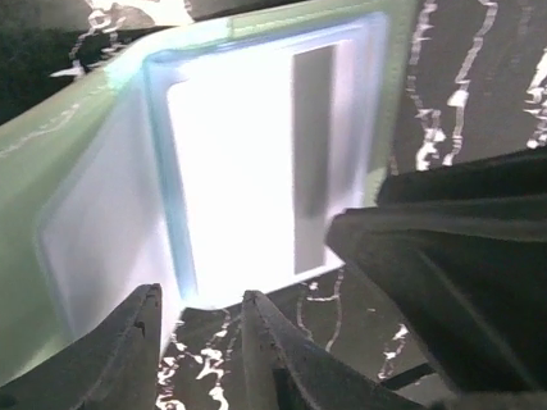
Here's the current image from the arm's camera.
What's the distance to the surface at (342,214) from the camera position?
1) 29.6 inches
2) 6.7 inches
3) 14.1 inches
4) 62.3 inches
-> 2) 6.7 inches
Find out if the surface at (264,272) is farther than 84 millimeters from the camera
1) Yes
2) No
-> 1) Yes
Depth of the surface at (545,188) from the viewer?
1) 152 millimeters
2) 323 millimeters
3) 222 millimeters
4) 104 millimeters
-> 1) 152 millimeters
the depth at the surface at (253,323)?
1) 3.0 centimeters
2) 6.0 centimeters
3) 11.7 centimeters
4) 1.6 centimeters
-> 3) 11.7 centimeters
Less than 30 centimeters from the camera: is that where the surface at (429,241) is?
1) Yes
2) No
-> 1) Yes
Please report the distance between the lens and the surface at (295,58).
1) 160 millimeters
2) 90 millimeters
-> 1) 160 millimeters
